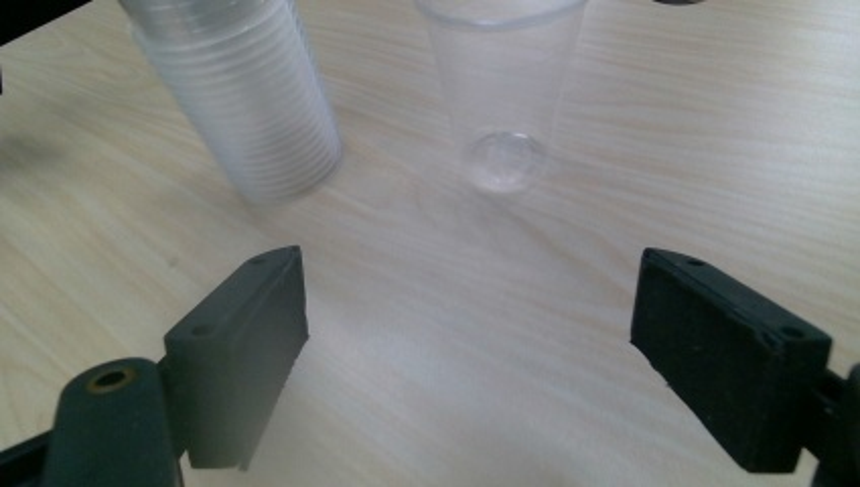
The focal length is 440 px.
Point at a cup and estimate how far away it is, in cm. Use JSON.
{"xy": [226, 49], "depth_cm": 18.3}
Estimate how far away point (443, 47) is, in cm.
18.9
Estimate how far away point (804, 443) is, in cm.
6.7
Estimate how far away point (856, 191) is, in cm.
19.7
